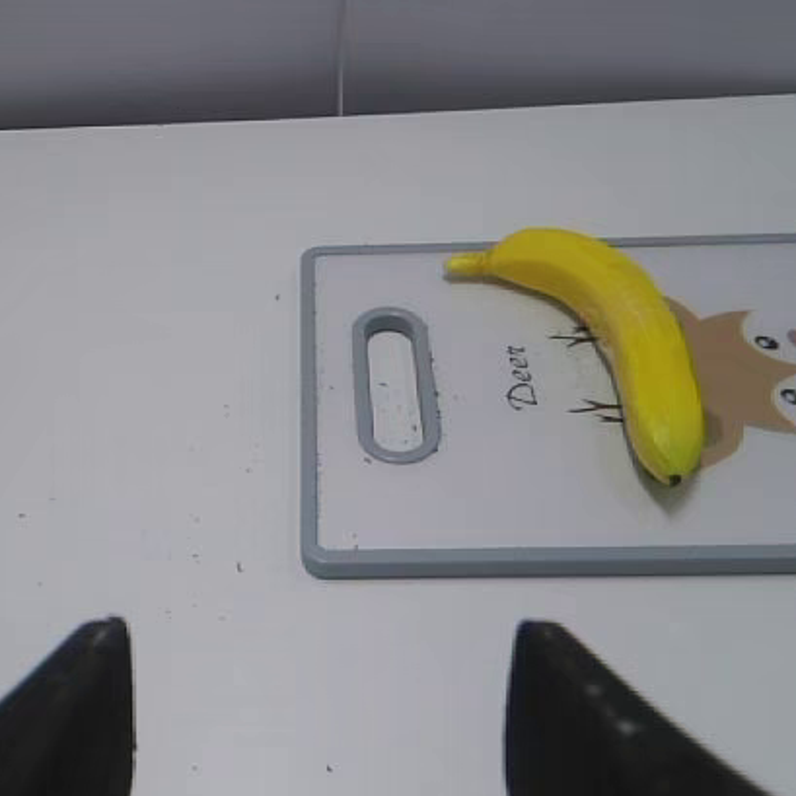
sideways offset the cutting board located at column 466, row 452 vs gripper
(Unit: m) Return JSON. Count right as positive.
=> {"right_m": 0.076}
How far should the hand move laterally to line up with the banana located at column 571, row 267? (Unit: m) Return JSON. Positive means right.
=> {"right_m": 0.137}
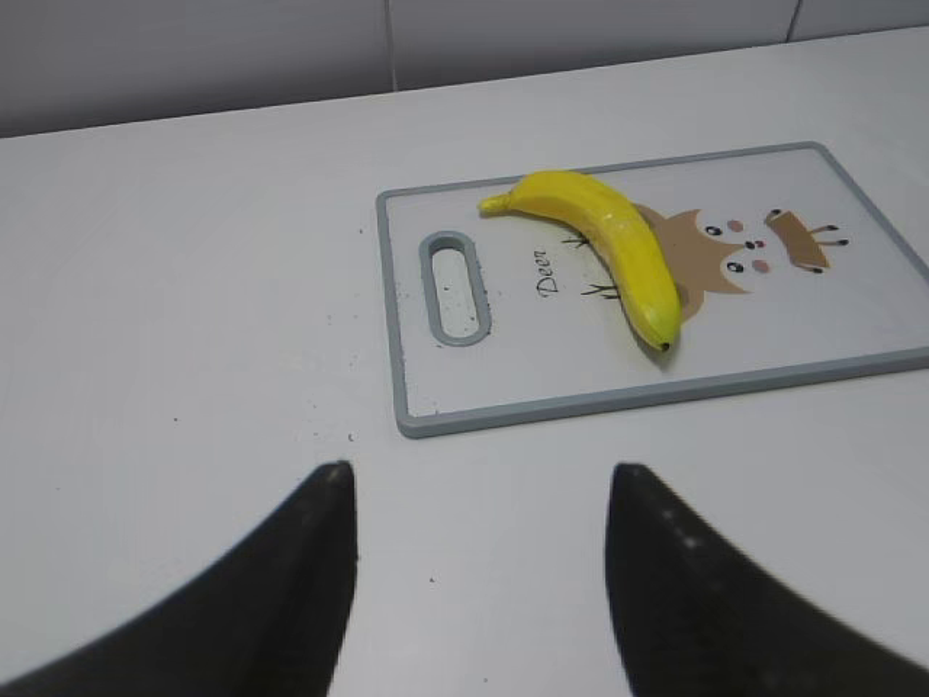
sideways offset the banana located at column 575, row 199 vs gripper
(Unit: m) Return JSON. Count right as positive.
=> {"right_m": 0.073}
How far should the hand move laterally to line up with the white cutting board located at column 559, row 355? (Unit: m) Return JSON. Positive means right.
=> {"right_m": 0.054}
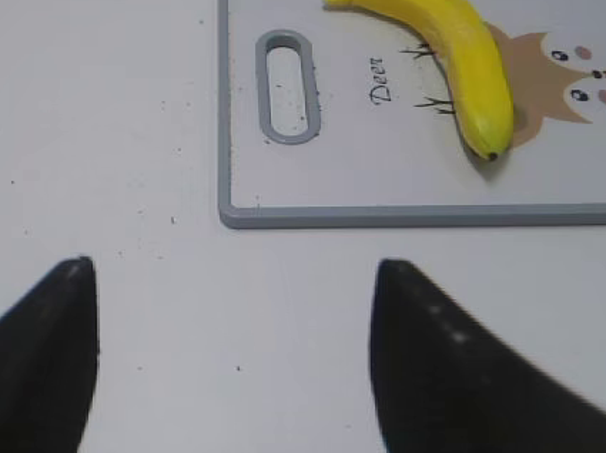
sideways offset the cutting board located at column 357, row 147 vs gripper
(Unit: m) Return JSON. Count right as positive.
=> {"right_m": 0.084}
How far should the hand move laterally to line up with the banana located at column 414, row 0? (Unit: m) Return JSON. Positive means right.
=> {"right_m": 0.134}
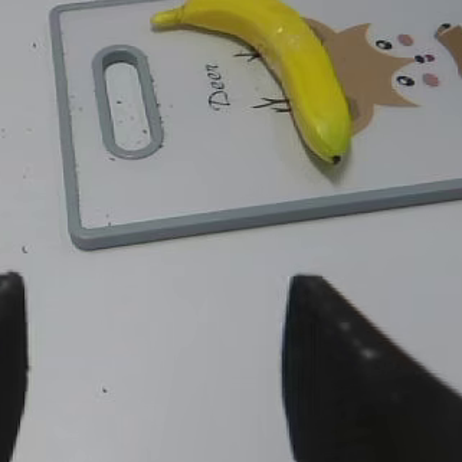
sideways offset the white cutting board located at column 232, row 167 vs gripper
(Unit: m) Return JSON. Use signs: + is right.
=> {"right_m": 0.054}
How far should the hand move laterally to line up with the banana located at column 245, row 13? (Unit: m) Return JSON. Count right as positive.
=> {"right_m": 0.071}
